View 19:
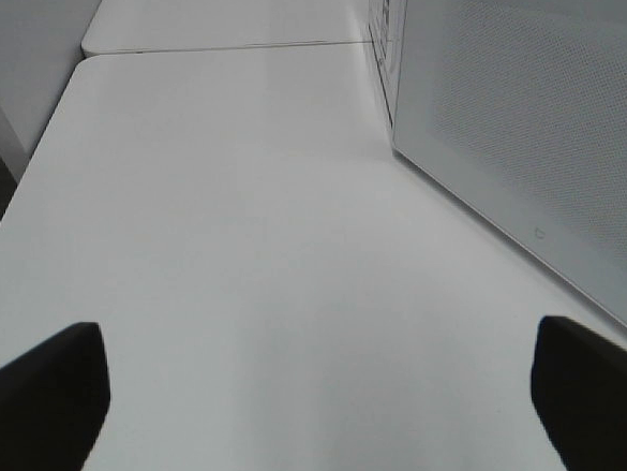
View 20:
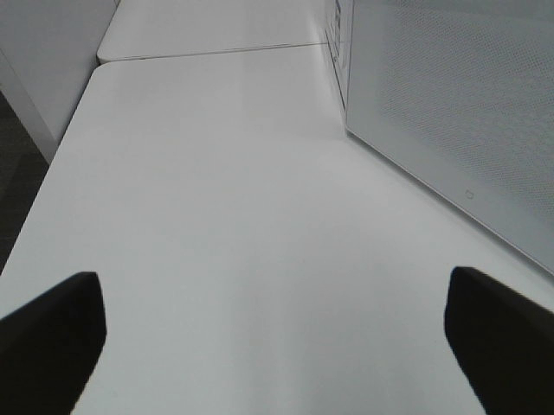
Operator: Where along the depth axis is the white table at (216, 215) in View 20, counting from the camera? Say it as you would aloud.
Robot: Forty-four centimetres
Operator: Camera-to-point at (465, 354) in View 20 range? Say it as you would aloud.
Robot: Eleven centimetres
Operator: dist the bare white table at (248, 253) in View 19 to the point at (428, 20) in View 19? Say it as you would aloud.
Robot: Twenty-four centimetres
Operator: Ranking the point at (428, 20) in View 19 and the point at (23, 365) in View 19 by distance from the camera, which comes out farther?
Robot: The point at (428, 20) in View 19
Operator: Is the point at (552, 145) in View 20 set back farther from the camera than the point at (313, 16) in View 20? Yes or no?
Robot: No
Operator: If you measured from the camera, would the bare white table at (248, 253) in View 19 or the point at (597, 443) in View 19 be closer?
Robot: The point at (597, 443) in View 19
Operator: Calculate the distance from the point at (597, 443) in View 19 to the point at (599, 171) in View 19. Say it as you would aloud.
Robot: Twenty-nine centimetres
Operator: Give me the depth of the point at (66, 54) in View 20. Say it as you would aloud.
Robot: Fifty-nine centimetres
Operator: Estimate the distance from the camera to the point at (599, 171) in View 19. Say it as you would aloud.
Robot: Thirty-four centimetres
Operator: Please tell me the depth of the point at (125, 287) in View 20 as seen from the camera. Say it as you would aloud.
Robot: Thirty-nine centimetres
